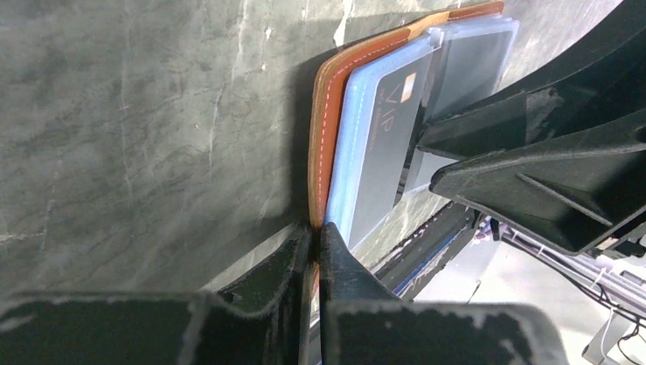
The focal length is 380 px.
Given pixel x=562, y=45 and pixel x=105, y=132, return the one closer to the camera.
pixel x=105, y=132
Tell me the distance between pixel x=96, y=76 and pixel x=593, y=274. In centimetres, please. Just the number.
87.2
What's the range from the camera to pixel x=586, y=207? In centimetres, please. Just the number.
16.0
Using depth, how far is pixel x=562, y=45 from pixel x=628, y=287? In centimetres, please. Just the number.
56.2
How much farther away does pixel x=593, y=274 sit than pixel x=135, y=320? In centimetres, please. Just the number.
67.4
